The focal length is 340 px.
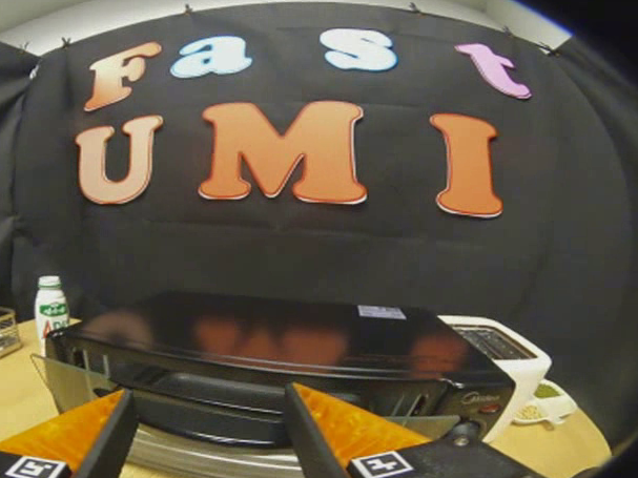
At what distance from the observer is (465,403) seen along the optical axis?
20.7 centimetres

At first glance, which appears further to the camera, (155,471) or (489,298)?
(489,298)

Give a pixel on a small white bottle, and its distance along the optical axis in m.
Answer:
[50, 308], 0.452 m

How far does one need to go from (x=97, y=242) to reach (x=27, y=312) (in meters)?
0.43

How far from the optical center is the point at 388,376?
8.39 inches

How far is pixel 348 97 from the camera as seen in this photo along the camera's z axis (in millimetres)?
793

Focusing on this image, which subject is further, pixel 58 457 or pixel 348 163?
pixel 348 163

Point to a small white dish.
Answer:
[546, 404]

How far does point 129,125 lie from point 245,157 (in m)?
0.38

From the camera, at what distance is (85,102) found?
836 millimetres

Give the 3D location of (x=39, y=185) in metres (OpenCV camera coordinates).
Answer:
(-0.898, -0.244, 0.855)

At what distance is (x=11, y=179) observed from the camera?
83.1 cm

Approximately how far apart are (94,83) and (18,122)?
0.38m

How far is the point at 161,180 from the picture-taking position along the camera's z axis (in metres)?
0.83

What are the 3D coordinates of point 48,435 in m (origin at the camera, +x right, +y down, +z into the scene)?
(-0.085, 0.076, 0.070)

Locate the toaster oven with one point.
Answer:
[280,352]

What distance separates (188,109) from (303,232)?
0.48 meters

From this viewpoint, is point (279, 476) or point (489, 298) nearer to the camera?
point (279, 476)

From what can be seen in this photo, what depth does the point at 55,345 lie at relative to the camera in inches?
7.96

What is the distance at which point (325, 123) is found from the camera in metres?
0.80

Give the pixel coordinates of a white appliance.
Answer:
(511,357)
